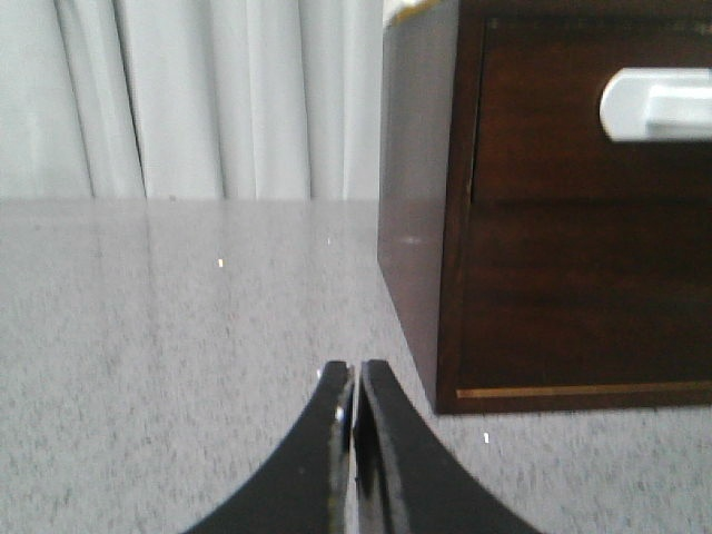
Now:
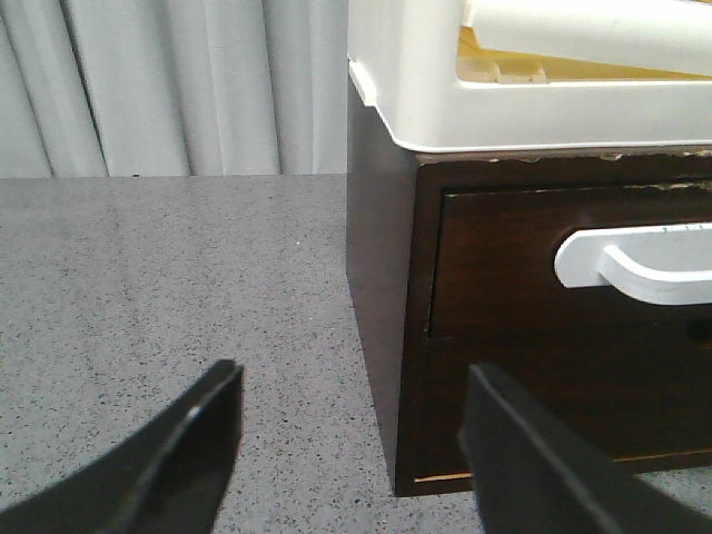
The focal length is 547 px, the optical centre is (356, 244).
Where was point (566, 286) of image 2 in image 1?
[613, 140]
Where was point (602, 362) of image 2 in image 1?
[659, 243]
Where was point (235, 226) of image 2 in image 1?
[266, 229]
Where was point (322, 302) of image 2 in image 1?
[353, 278]
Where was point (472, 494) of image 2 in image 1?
[520, 416]
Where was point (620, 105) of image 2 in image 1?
out of view
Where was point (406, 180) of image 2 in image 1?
[447, 25]
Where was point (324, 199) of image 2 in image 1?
[354, 213]
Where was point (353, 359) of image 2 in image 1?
[386, 317]
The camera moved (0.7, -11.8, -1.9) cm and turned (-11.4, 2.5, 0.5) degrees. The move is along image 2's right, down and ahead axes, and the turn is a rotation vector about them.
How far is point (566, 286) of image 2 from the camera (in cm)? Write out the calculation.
Match in image 1: (613, 140)
Lens distortion: small
Without the rotation = (613, 140) rotated by (11.4, -2.5, -0.5) degrees = (597, 22)
Parallax in y = 22 - 286 = -264 px
Pixels from centre = 22 - 244 = -222 px
Depth = (focal length * move down - pixels from centre * move ahead) / parallax = (547 * (-11.8) - (-222) * (-1.9)) / (-264) = (-6454.6 - 421.8) / (-264) = -6876.4 / (-264) = 26.0 cm
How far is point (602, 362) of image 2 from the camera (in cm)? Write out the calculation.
Match in image 1: (659, 243)
Lens distortion: small
Without the rotation = (659, 243) rotated by (11.4, -2.5, -0.5) degrees = (634, 131)
Parallax in y = 131 - 362 = -231 px
Pixels from centre = 131 - 244 = -113 px
Depth = (focal length * move down - pixels from centre * move ahead) / parallax = (547 * (-11.8) - (-113) * (-1.9)) / (-231) = (-6454.6 - 214.7) / (-231) = -6669.3 / (-231) = 28.9 cm
